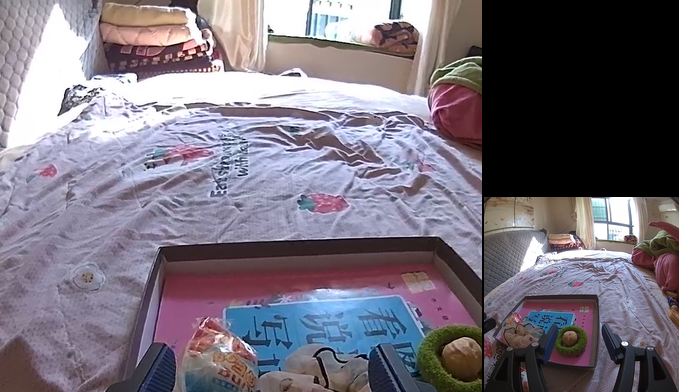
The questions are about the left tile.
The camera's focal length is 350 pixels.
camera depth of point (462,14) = 94.7 inches
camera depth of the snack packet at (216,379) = 6.9 inches
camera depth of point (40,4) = 39.3 inches
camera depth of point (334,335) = 10.2 inches
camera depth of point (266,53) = 104.6 inches
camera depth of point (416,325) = 10.4 inches
